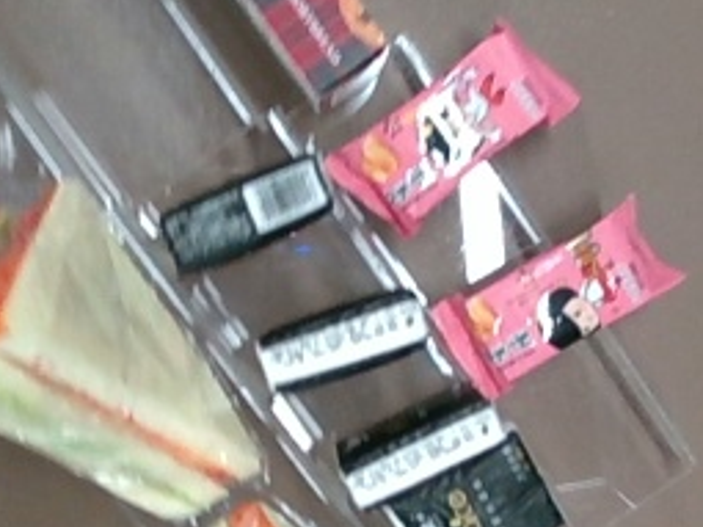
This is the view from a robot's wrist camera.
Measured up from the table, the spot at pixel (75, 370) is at 240mm.
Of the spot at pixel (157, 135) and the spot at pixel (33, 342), the spot at pixel (33, 342) is higher.
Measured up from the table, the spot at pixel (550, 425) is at 0mm.
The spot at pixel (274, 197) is 145mm above the table.
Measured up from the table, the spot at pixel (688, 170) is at 0mm.
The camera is 600mm above the table.
